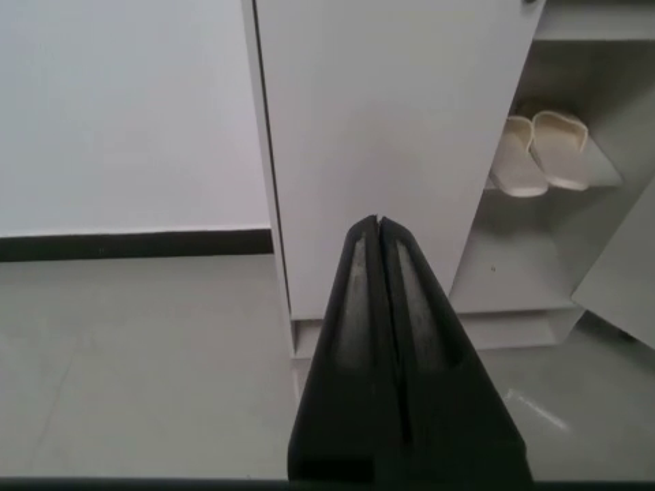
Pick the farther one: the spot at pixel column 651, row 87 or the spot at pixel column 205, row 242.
The spot at pixel column 205, row 242.
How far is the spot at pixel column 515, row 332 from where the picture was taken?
34.4 in.
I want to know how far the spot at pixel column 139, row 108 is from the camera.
29.4 in.
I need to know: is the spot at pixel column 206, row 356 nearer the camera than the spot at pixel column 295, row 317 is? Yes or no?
No.
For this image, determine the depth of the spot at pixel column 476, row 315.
35.1 in.
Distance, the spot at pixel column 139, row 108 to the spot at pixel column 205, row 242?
12.3 in.
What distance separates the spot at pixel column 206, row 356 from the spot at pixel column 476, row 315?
20.9 in.
